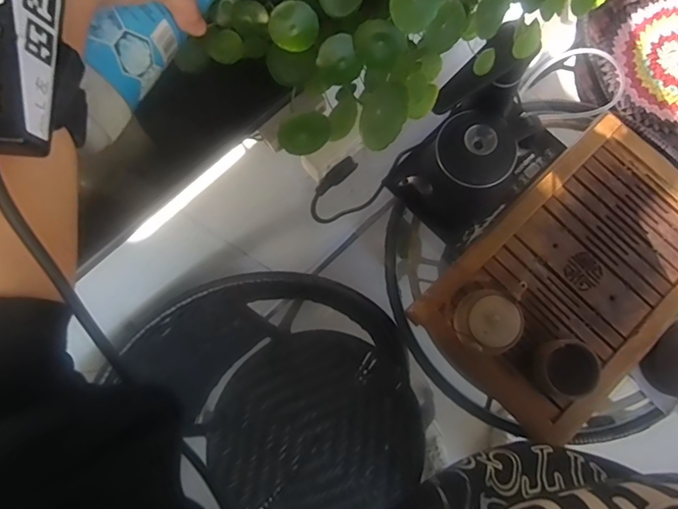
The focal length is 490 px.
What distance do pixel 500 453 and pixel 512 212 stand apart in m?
0.477

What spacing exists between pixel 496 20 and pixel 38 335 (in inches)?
13.81

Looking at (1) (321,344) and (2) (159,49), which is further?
(1) (321,344)

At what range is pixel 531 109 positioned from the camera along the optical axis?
816 millimetres

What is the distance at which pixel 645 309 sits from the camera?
70.5 cm

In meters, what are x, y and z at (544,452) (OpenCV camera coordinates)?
(0.170, 0.164, 0.398)

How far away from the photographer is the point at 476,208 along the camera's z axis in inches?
30.12

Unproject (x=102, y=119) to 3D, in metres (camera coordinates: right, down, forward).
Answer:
(-0.147, -0.085, 0.323)

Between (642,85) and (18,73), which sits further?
(642,85)

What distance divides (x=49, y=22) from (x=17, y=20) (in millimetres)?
15

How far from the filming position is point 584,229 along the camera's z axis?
2.403ft

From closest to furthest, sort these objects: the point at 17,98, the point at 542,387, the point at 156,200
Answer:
1. the point at 17,98
2. the point at 542,387
3. the point at 156,200

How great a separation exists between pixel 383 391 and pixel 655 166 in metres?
0.624

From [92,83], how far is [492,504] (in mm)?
367

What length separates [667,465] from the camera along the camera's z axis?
1.226 metres

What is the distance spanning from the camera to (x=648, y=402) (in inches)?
29.47

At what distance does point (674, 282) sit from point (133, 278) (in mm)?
1069

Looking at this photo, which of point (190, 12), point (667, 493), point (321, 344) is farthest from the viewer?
point (321, 344)

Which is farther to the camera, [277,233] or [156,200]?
[277,233]

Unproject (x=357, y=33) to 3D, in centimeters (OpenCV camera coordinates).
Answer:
(1.4, -15.4, 33.9)

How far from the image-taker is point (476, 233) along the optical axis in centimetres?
75.9

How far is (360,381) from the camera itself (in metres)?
0.983

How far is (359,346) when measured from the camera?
39.09 inches
